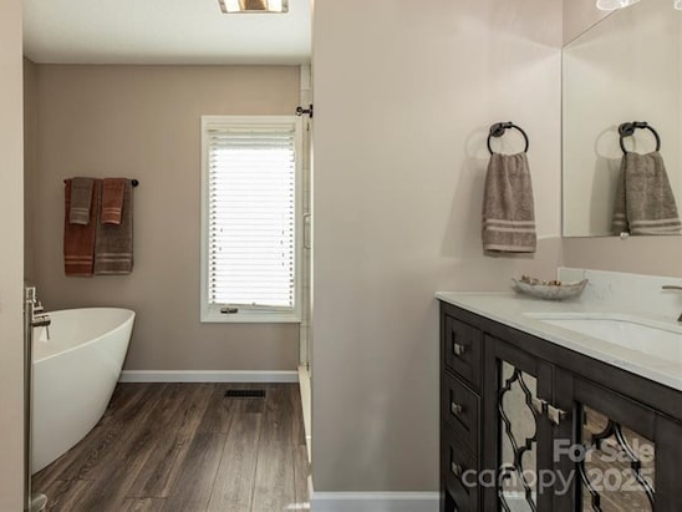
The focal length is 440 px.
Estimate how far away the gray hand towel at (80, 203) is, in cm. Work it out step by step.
Edge pixels: (82, 177), (78, 224)
True size ≈ 36.7 cm
Apparent size = √((82 − 78)² + (224 − 177)²) = 47 px
Depth = focal length × true size / apparent size = 440 × 36.7 / 47 = 343.6 cm
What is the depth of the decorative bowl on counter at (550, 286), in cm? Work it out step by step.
Edge pixels: (512, 285), (584, 289)
True size ≈ 27.4 cm
Apparent size = √((584 − 512)² + (289 − 285)²) = 72 px
Depth = focal length × true size / apparent size = 440 × 27.4 / 72 = 167.4 cm
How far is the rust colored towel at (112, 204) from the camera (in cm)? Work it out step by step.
Edge pixels: (114, 177), (111, 224)
True size ≈ 36.4 cm
Apparent size = √((114 − 111)² + (224 − 177)²) = 47 px
Depth = focal length × true size / apparent size = 440 × 36.4 / 47 = 340.8 cm
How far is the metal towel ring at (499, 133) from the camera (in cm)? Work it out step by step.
Edge pixels: (486, 139), (529, 139)
True size ≈ 18.1 cm
Apparent size = 529 − 486 = 43 px
Depth = focal length × true size / apparent size = 440 × 18.1 / 43 = 185.2 cm
